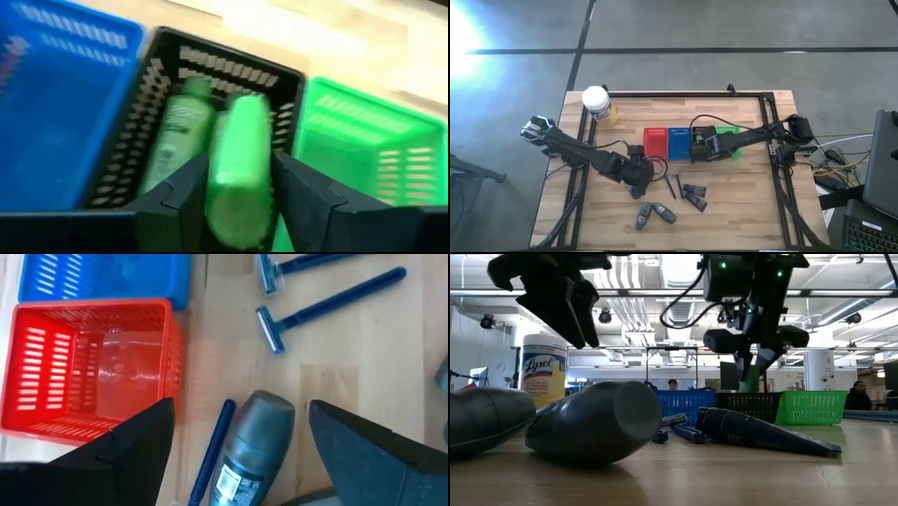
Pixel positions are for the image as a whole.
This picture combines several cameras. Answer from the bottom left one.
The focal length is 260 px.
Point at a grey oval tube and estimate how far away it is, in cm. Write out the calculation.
Location: (254, 442)
Endpoints: (224, 443), (281, 464)
Apparent span = sqrt((281 - 224)**2 + (464 - 443)**2) = 61 px
Actual span ~ 4.3 cm
Distance = focal length * actual span / apparent span = 260 * 4.3 / 61 = 18.3 cm
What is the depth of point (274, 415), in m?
0.174
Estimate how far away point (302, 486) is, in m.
0.202
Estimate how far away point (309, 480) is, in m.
0.201
